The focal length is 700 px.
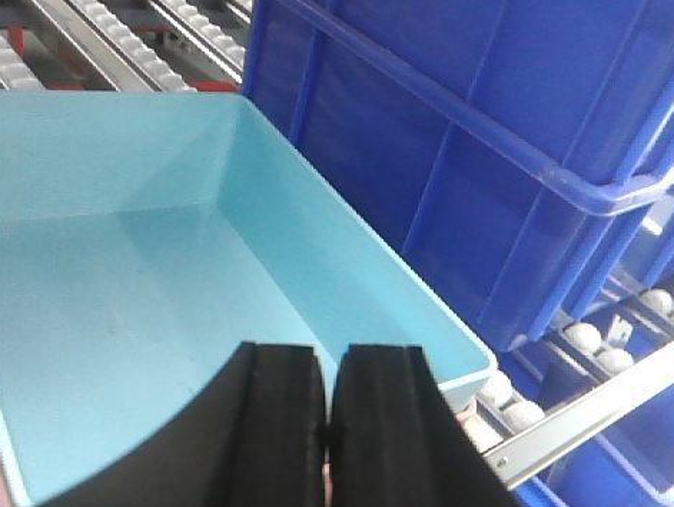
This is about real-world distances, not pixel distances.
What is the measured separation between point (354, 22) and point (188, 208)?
21.8cm

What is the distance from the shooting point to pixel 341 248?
0.52 metres

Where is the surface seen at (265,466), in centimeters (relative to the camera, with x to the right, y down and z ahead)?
(-0.9, 2.6, 8.6)

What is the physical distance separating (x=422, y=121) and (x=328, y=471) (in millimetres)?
516

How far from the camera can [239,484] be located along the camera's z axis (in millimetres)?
83

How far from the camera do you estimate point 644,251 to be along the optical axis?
72.9cm

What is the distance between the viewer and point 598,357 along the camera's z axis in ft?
2.23

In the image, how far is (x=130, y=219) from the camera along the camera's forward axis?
559mm

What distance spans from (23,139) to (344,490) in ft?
1.47

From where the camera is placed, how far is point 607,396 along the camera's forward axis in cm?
65.9

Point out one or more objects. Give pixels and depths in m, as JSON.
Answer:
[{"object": "blue tub", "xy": [135, 274], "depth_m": 0.511}]

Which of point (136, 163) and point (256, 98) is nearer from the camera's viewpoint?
point (136, 163)

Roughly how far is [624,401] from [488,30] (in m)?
0.39

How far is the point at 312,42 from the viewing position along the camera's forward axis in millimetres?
649

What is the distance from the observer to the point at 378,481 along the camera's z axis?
0.274 ft

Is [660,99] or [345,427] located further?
[660,99]

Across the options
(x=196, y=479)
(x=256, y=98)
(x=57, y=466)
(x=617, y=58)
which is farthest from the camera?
(x=256, y=98)

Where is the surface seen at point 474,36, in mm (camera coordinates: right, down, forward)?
(103, -163, 538)
